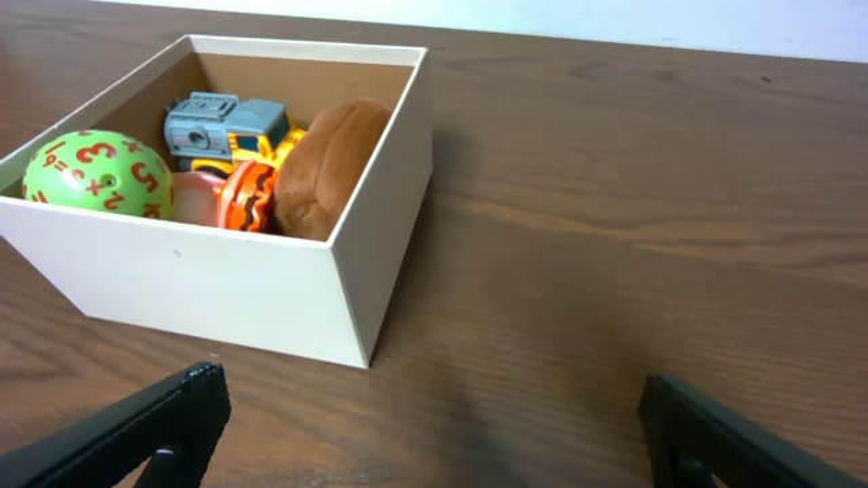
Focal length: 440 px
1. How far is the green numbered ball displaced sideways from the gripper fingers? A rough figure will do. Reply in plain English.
Seen from the wrist camera, the green numbered ball is offset from the fingertips by 166 millimetres left.
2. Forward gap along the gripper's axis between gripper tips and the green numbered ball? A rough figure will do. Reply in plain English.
Moving straight along its axis, the tool tip reaches the level of the green numbered ball after 138 millimetres.
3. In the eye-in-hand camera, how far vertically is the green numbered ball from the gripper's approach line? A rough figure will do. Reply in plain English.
To bring the jaws onto the green numbered ball vertically in the wrist view, the gripper should travel 14 millimetres up.
